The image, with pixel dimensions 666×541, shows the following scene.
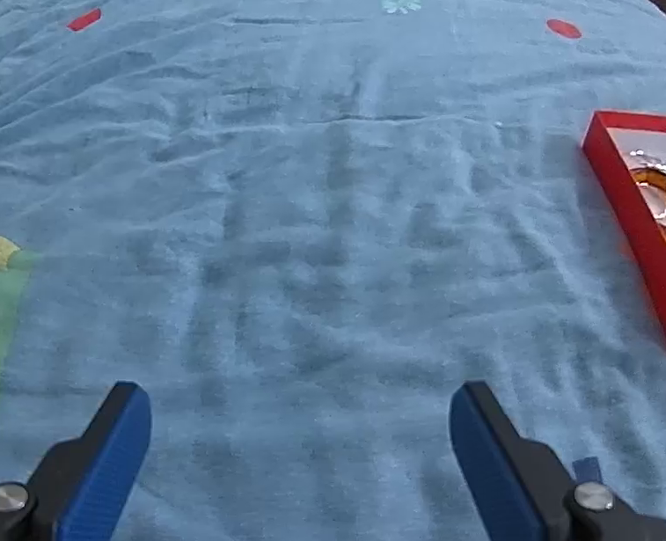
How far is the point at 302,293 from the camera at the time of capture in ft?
0.99

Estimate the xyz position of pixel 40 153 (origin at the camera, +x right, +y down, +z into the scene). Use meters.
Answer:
(-0.218, -0.086, 0.356)

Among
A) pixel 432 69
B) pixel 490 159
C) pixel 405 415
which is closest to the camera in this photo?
pixel 405 415

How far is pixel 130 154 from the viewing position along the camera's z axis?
1.179 ft

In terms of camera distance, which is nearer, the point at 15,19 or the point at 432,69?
the point at 432,69

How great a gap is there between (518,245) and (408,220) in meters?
0.07

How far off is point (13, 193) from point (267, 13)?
12.33 inches

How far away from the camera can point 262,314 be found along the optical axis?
11.49 inches

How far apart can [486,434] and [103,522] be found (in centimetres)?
7.3

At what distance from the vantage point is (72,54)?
441mm

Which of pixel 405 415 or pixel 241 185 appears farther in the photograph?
pixel 241 185

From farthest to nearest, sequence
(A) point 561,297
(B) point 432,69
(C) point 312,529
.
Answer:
(B) point 432,69 → (A) point 561,297 → (C) point 312,529

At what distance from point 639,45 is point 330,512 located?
2.080 ft

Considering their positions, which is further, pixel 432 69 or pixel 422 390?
pixel 432 69

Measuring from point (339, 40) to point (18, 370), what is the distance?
1.279 feet

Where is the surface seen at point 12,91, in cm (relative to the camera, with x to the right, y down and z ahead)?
(-28.7, -15.9, 40.5)

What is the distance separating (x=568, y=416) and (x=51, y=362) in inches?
10.96

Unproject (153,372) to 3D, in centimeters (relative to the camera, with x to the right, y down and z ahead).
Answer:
(-9.2, 5.4, 26.6)

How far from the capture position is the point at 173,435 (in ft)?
0.80

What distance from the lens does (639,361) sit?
0.28 metres

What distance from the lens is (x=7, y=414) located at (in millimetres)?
240

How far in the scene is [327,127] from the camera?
15.18 inches

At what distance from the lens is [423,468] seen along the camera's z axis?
242 mm
